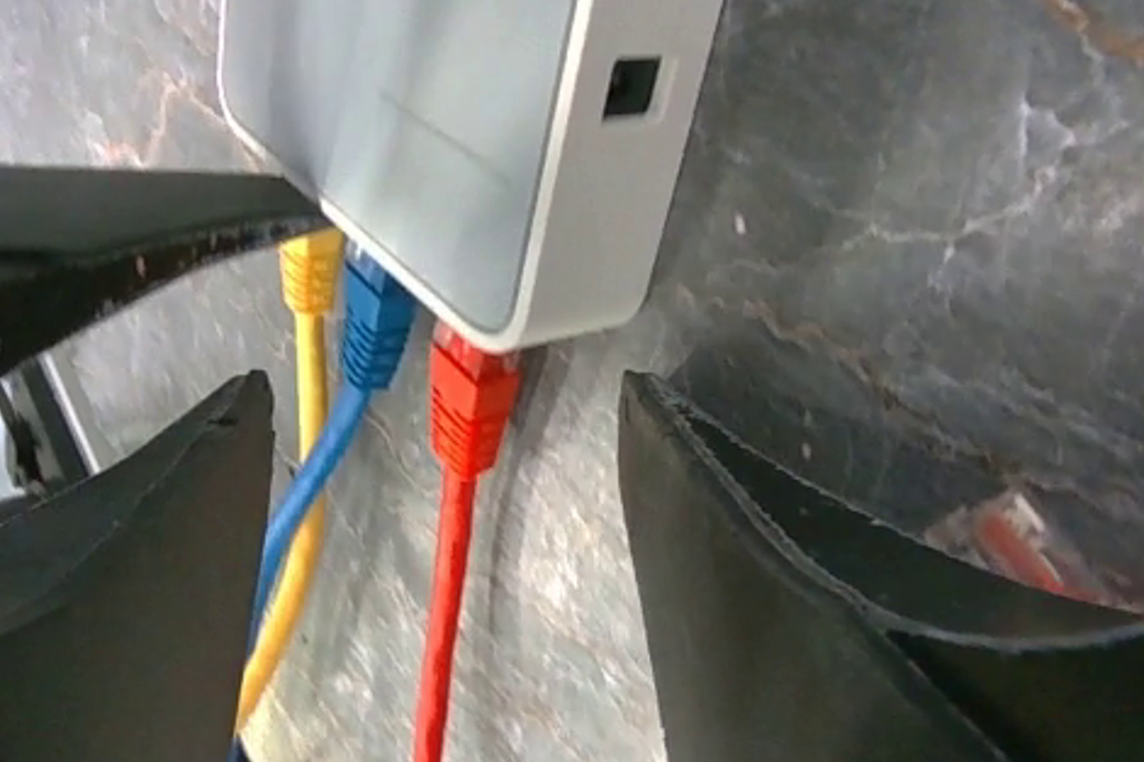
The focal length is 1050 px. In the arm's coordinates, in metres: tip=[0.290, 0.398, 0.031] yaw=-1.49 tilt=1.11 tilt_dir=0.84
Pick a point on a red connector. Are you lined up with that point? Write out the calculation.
Red connector: pixel (456, 410)
Spot straight below the gripper: (446, 394)
Offset right in the image: about -0.016 m
Offset up in the image: about -0.009 m
Image right, in the arm's axes = (cos(yaw), sin(yaw)) = (cos(-1.49), sin(-1.49)) = (0.081, -0.997)
Image up, in the arm's axes = (-sin(yaw), cos(yaw)) = (0.997, 0.081)
Move = offset right * image right + offset up * image up = -0.016 * (0.081, -0.997) + (-0.009) * (0.997, 0.081) = (-0.010, 0.015) m
Target = tip + move = (0.290, 0.398) + (-0.010, 0.015) = (0.280, 0.413) m
Distance to move = sqrt((-0.010)^2 + 0.015^2) = 0.018 m
Lined up (within 0.02 m)? 0.018 < 0.02, so yes
